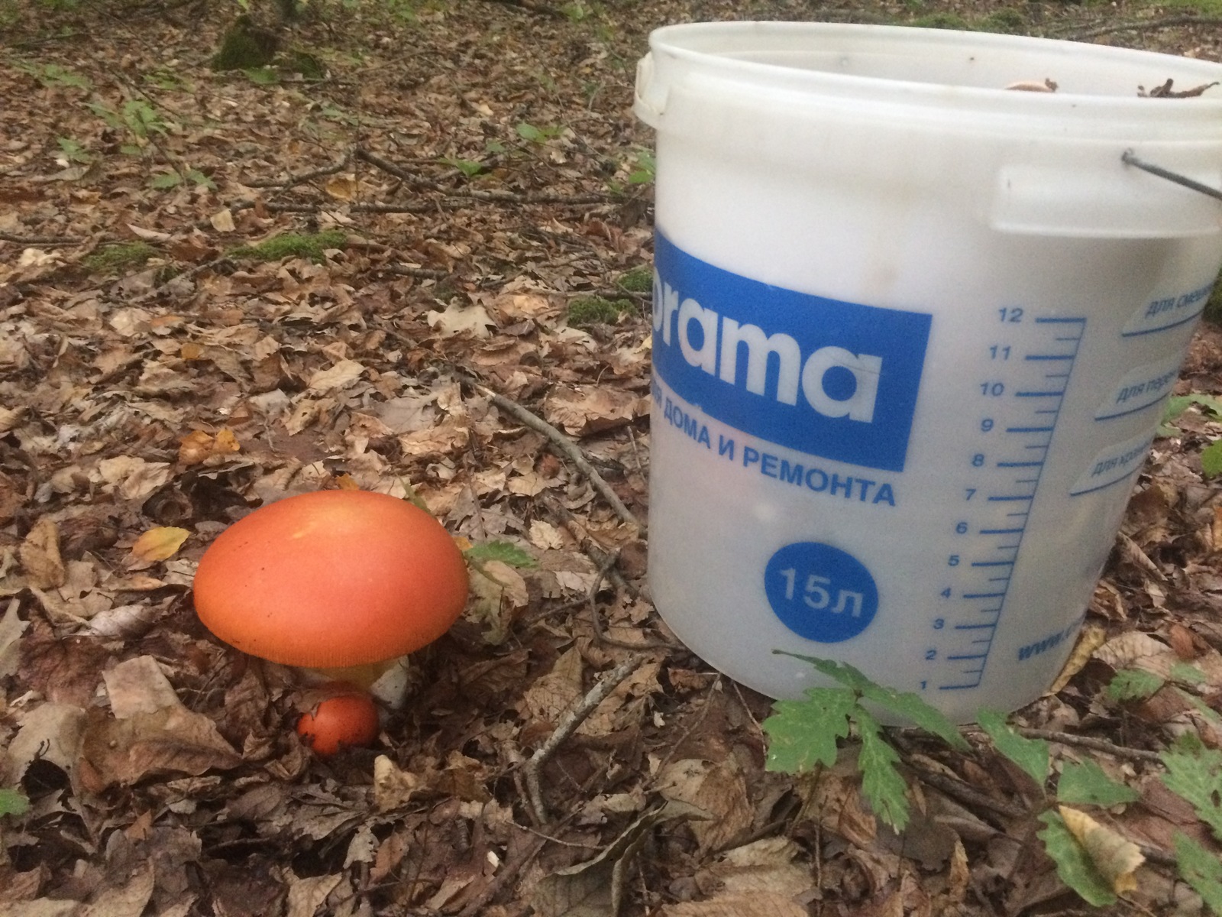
<question>Distance of the small orange mushroom from the lens (m)?</question>
<answer>0.652 m</answer>
<question>Distance of the blue label on bucket @ (x=788, y=361) from the lens (m)?</question>
<answer>0.579 m</answer>
<question>Distance of the orange mushroom cap from the lens (m)?</question>
<answer>0.606 m</answer>
<question>Distance of the light green leaf @ (x=889, y=700) from the lens (m)?</question>
<answer>0.585 m</answer>
<question>Distance of the blue measurement scale from the lens (m)?</question>
<answer>0.586 m</answer>
<question>Distance of point (x=1107, y=639) from the lens (m)?</question>
<answer>0.744 m</answer>
<question>What's the range from the camera to point (x=1047, y=142) (m)?</question>
<answer>0.509 m</answer>
<question>Taking 0.5 m as the threshold, is point (x=137, y=613) beyond it from the camera? Write 1 for yes and 0 for no.</question>
<answer>1</answer>
